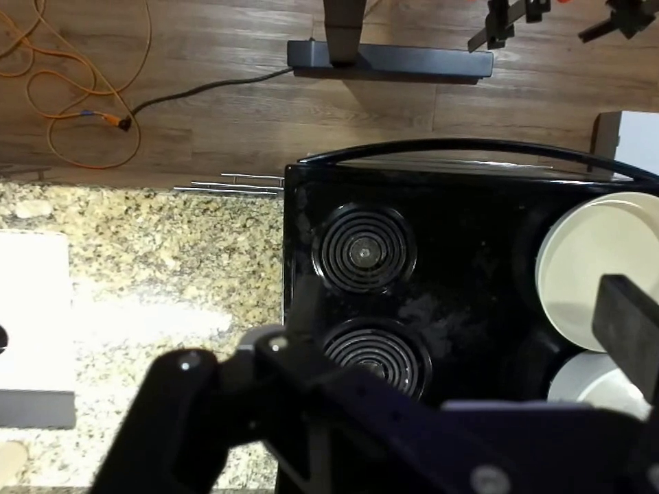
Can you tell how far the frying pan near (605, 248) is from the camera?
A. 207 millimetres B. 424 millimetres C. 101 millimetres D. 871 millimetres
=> D
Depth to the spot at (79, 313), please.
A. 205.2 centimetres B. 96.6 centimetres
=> B
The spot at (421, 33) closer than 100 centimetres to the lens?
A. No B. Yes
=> A
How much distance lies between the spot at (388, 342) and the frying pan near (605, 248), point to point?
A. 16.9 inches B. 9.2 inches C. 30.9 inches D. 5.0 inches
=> A
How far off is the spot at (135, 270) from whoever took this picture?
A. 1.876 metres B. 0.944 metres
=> B
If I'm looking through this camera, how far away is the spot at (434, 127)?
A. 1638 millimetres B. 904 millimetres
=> A
